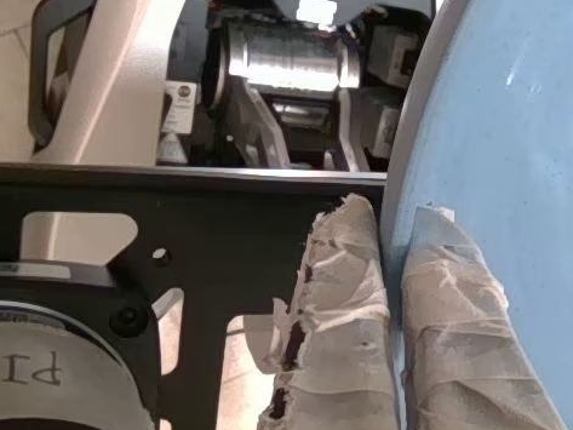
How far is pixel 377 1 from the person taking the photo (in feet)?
3.171

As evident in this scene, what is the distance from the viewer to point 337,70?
3.282 ft

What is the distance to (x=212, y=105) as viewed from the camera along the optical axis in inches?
38.23

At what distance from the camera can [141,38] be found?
0.891m

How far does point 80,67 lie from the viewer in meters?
0.903

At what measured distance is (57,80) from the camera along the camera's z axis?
961 millimetres

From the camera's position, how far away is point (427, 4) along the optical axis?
97.7 centimetres
